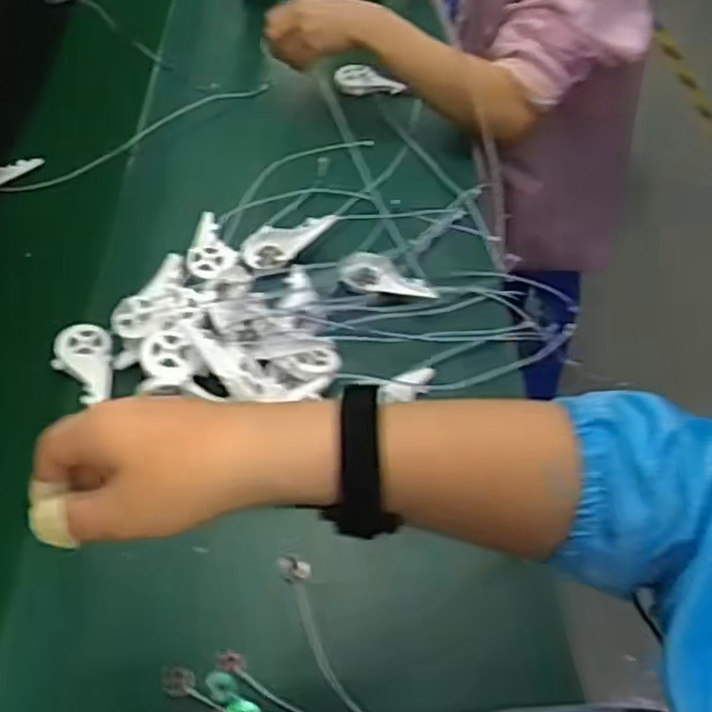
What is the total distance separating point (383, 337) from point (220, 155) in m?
0.303

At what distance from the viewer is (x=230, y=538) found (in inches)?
22.64

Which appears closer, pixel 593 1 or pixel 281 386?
pixel 281 386

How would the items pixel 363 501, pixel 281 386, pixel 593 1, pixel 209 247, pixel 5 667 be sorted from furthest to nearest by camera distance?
pixel 593 1, pixel 209 247, pixel 281 386, pixel 5 667, pixel 363 501

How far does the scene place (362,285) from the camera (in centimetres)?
73.9

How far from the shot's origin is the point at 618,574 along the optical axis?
35.7 centimetres

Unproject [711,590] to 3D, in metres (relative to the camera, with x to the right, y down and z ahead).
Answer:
(0.139, 0.090, 0.320)

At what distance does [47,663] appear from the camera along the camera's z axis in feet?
1.784

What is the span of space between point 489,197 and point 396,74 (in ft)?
0.562

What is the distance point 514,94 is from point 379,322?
0.313 m

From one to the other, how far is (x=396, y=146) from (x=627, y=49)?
262 millimetres

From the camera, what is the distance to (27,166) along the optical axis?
31.20 inches

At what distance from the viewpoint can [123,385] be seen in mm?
637

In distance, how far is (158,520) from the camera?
343 millimetres

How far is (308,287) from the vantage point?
0.712 m

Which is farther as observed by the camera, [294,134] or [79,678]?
[294,134]

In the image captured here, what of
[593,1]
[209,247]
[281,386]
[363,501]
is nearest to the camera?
[363,501]

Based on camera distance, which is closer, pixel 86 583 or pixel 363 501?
pixel 363 501

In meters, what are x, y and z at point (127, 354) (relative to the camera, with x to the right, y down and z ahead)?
(-0.195, -0.003, 0.648)

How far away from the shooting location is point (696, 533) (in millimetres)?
334

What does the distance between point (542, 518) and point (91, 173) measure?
0.643m

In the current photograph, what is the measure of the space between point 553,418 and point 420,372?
315 millimetres

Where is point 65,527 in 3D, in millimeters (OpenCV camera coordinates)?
(-142, 82, 374)
